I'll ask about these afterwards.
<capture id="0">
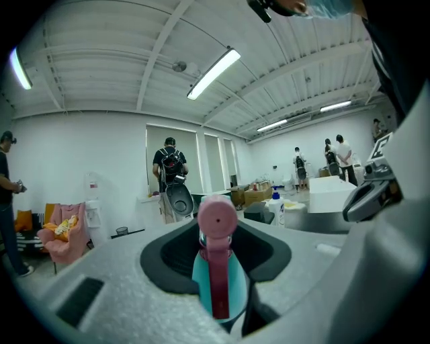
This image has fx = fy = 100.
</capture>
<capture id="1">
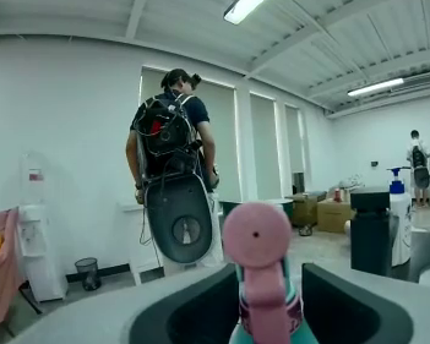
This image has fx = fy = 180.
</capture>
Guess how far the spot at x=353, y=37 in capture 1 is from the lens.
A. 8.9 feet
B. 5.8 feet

B

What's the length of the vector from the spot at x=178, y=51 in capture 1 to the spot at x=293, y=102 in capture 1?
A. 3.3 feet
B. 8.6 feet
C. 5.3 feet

B

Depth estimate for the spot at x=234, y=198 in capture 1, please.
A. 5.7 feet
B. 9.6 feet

B

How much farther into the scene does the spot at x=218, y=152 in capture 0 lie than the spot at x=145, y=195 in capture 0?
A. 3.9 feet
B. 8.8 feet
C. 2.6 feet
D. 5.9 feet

D

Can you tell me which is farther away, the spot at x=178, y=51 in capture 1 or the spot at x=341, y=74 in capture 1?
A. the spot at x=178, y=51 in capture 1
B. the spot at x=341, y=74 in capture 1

B

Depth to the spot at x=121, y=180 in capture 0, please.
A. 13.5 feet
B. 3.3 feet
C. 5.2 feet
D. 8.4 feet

C

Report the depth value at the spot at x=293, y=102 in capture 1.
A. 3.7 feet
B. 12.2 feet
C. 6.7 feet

B

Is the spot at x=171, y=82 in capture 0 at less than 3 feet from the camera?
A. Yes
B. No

B

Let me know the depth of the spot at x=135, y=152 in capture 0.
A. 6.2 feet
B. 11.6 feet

A

